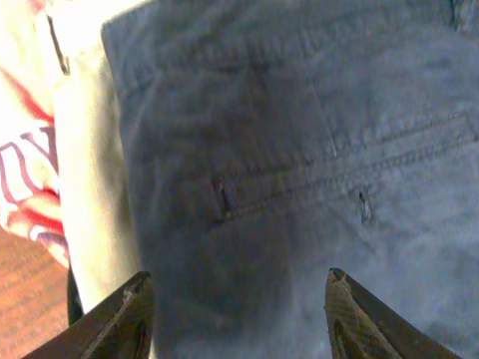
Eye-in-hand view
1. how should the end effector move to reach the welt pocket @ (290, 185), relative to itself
My fingers reach the welt pocket once I move 1.0 inches to the right, 0.2 inches up and 2.6 inches forward.
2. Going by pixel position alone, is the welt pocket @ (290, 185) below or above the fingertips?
In the photo, the welt pocket @ (290, 185) is above the fingertips.
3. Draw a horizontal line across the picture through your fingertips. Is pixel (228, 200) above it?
Yes.
